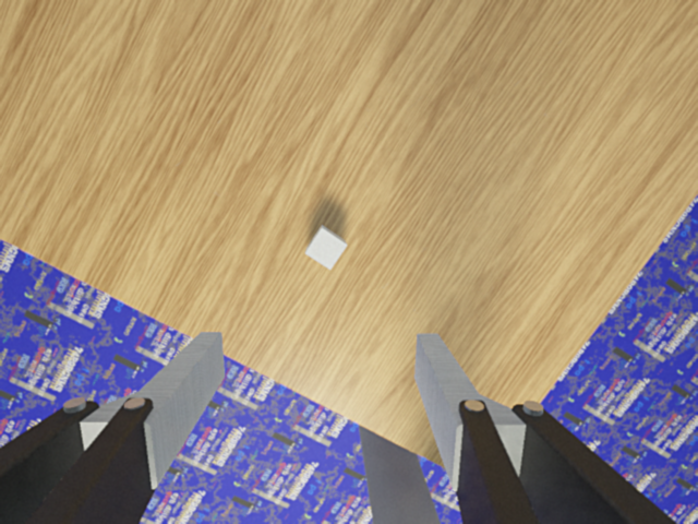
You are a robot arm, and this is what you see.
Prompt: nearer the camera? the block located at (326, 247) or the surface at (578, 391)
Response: block located at (326, 247)

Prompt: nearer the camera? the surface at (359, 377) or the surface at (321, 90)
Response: surface at (321, 90)

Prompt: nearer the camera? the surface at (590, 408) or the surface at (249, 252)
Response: surface at (249, 252)

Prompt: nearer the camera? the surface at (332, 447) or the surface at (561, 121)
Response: surface at (561, 121)

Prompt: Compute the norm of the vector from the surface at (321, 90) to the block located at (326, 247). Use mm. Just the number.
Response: 150

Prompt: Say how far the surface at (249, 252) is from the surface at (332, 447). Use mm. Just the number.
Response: 1087

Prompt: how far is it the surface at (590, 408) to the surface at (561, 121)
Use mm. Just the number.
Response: 1290

